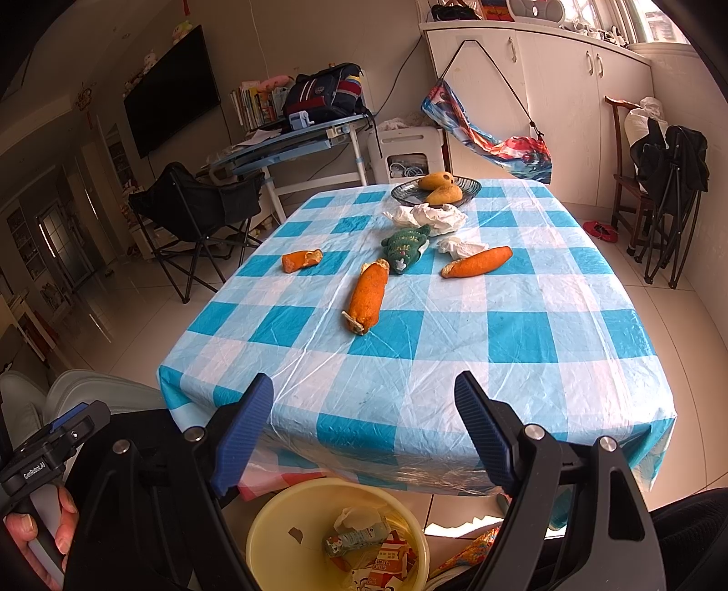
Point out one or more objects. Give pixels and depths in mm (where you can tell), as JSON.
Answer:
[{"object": "green toy", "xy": [405, 246], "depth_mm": 288}, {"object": "dark plate", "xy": [469, 187]}, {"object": "blue desk", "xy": [296, 141], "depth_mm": 1016}, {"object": "blue-and-white checked table", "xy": [455, 364], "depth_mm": 188}, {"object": "yellow bin", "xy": [273, 523], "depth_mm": 270}, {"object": "black folding chair", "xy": [196, 214], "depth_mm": 916}]

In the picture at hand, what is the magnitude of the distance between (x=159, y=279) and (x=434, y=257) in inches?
83.46

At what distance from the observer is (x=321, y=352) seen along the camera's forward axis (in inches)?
9.01

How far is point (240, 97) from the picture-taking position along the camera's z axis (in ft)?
3.757

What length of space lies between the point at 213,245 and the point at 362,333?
1.884 metres

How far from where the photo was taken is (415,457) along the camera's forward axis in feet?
0.513

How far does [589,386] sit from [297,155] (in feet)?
4.185

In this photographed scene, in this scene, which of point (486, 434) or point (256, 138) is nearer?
point (486, 434)

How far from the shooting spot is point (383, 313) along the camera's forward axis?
0.823ft

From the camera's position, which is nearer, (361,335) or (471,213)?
(361,335)

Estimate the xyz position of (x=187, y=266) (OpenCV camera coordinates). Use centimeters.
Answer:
(-119.9, -26.4, 162.0)

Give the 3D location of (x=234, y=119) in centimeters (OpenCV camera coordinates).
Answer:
(-86.7, -124.6, 142.0)

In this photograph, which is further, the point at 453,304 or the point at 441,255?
the point at 441,255

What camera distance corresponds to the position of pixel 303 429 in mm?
180

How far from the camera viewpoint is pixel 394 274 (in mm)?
293

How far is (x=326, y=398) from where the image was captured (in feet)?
0.622

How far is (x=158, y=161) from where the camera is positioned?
1769mm

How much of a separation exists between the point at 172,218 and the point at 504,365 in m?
1.247
